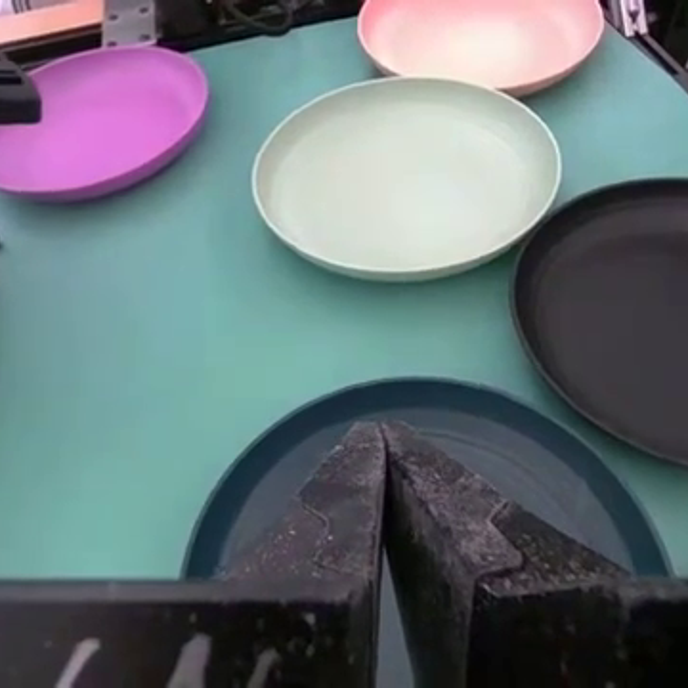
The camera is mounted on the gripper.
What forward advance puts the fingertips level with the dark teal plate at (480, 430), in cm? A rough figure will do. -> ~17 cm
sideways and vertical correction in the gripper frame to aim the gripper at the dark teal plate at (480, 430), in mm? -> right: 60 mm, then down: 83 mm
